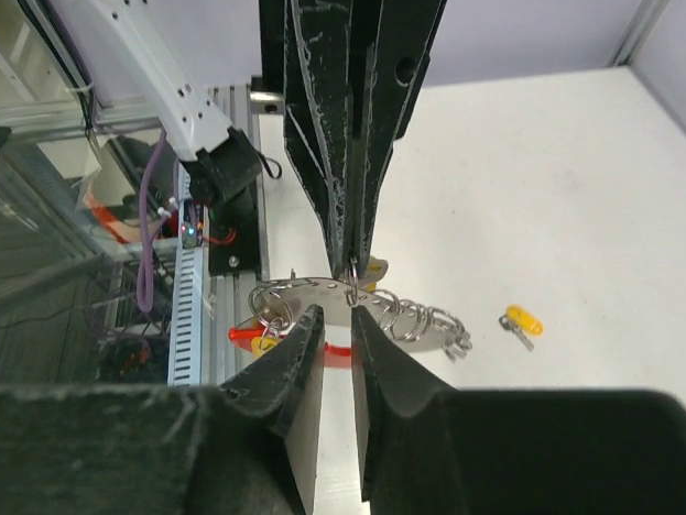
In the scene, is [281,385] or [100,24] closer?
[281,385]

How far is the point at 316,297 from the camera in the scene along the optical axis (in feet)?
0.599

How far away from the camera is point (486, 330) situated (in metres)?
0.525

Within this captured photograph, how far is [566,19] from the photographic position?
30.61 inches

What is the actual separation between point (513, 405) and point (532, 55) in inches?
37.89

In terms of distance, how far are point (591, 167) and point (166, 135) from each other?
624 millimetres

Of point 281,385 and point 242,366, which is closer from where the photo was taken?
point 281,385

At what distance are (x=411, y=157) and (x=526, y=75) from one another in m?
0.380

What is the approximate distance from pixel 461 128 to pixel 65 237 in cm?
83.3

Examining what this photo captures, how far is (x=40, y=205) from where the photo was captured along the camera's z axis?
2.687ft

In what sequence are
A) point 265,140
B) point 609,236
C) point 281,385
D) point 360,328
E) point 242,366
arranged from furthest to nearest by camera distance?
point 265,140, point 609,236, point 242,366, point 360,328, point 281,385

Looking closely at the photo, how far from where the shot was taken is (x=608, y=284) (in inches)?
21.98

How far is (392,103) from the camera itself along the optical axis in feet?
0.512

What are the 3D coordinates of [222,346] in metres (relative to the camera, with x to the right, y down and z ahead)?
(-0.146, 0.108, 0.520)

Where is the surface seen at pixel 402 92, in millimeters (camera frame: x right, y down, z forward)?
(22, -60, 155)

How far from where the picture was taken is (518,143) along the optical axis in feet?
2.306

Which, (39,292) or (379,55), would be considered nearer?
(379,55)

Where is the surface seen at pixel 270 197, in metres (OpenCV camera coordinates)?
(-0.109, -0.090, 0.647)

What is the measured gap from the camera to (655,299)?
1.790 feet

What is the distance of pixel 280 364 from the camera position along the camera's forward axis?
9.0 centimetres

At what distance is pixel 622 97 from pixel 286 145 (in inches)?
31.76

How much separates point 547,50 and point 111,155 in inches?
33.69

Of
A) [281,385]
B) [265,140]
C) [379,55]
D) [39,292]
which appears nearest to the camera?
[281,385]
